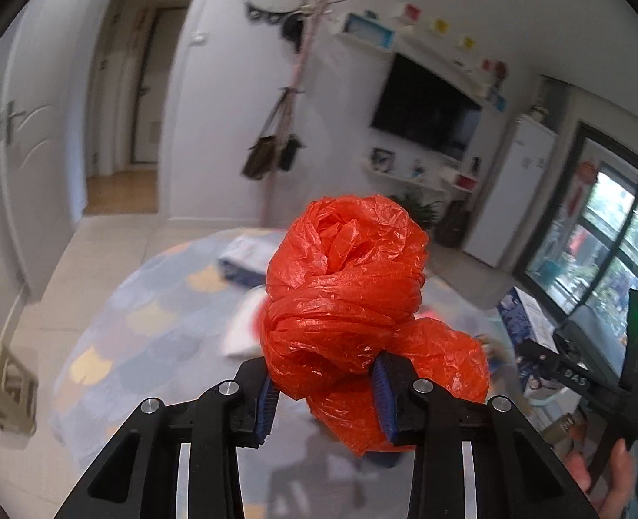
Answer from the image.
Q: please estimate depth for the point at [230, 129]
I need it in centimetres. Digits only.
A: 144.4
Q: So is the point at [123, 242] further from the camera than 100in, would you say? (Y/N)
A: N
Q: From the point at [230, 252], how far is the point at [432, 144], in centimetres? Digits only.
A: 214.3
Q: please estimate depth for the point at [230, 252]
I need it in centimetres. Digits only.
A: 31.6
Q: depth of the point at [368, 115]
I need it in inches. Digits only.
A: 66.7
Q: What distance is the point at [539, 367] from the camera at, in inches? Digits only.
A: 7.0
